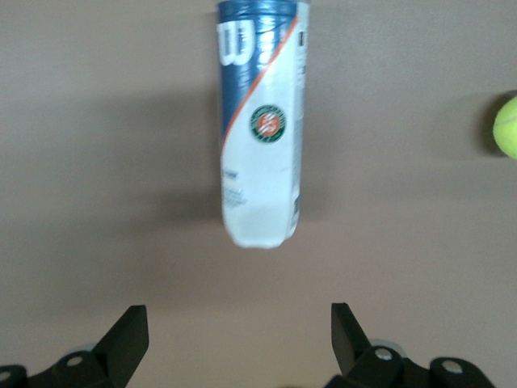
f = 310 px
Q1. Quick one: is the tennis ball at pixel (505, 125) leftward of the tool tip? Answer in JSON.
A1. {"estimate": false}

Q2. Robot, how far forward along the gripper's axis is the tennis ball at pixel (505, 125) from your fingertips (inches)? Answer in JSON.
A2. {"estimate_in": 5.1}

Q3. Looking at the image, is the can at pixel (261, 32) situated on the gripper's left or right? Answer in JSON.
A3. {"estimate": "right"}

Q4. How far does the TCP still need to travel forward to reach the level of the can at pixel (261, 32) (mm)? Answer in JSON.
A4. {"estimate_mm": 87}

